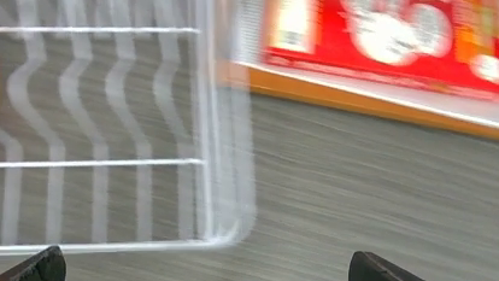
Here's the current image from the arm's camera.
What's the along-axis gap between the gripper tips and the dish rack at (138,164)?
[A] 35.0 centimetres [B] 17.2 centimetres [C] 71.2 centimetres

[B] 17.2 centimetres

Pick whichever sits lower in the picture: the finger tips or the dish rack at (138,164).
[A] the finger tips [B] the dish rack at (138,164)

[A] the finger tips

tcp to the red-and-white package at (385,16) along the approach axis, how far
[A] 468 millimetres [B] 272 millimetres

[B] 272 millimetres

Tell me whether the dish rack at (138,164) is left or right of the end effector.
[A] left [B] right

[A] left

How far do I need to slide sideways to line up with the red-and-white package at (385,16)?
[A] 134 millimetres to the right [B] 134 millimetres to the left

[A] 134 millimetres to the right

